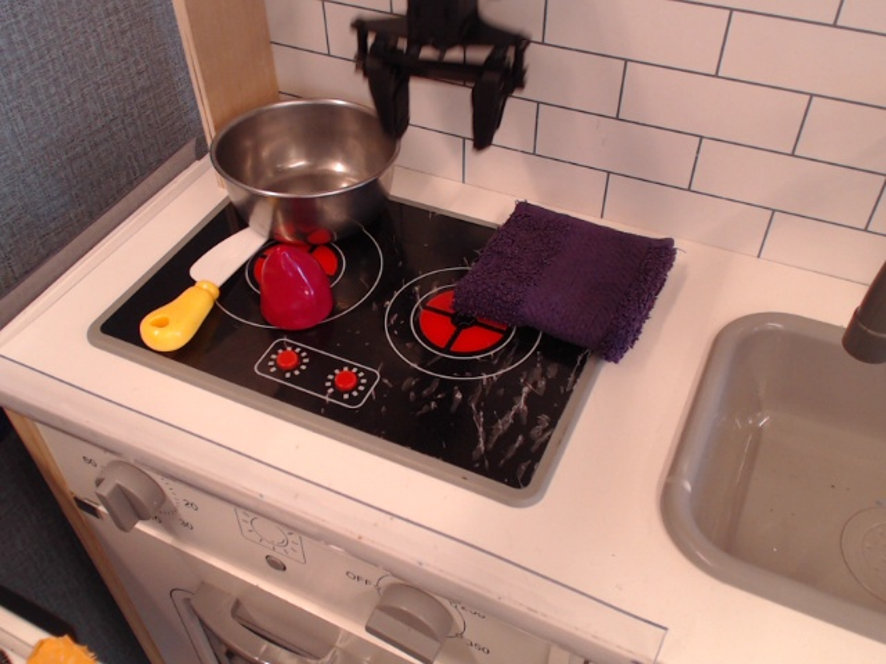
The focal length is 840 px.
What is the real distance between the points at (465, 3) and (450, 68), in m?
0.036
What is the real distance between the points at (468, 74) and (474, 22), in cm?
3.0
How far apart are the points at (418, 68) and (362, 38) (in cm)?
3.7
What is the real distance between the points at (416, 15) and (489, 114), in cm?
6.8
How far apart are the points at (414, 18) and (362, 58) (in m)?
0.048
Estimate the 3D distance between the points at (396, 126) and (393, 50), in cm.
4.5
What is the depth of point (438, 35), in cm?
46.5
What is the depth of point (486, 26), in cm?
48.0
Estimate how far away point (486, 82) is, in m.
0.473
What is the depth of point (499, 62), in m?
0.472
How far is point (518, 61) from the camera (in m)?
0.472
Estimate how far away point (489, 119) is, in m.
0.489
